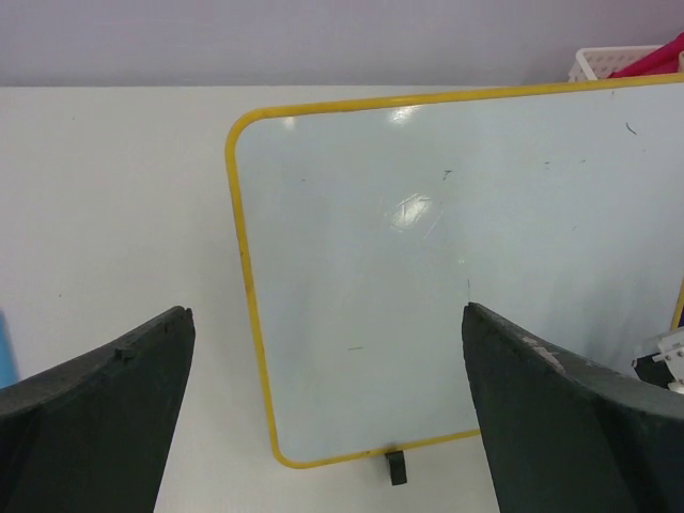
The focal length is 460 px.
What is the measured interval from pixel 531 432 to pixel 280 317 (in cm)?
23.0

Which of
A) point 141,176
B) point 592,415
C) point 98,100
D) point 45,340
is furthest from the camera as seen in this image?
point 98,100

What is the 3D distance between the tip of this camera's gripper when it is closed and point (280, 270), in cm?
15.4

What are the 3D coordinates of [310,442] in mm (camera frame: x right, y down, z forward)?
(-25, 145, 357)

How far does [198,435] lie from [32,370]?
17.1 cm

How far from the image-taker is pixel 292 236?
0.957ft

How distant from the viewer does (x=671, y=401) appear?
0.076 m

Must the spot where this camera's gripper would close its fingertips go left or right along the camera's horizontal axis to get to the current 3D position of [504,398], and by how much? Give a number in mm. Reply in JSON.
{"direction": "right", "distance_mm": 45}

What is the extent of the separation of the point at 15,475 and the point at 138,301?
430 millimetres

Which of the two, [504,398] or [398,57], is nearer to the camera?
[504,398]

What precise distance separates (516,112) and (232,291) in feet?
1.035

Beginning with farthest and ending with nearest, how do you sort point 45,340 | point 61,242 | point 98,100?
point 98,100 > point 61,242 > point 45,340

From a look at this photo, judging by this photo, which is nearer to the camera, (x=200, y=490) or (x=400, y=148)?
(x=400, y=148)

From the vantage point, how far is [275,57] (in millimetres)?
616

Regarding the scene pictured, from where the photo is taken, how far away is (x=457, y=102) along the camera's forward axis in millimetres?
277

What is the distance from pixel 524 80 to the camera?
0.683m

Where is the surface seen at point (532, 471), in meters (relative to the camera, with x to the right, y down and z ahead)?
(0.040, 0.045, 0.097)

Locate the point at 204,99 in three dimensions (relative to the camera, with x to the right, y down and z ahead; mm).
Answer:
(-184, -210, 613)

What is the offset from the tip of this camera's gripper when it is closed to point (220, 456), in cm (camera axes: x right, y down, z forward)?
(-10.0, 15.4, 24.5)

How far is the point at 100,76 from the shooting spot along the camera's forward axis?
2.023 ft

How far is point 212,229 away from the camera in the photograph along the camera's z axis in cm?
51.1

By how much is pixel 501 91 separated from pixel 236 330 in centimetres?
31.6

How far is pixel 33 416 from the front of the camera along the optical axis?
0.068 meters

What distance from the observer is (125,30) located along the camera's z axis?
565mm

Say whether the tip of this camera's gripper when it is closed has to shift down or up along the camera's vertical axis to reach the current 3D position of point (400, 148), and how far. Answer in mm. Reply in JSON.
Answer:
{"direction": "up", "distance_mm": 85}

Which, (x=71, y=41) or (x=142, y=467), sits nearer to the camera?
(x=142, y=467)

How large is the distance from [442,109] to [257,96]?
408 millimetres
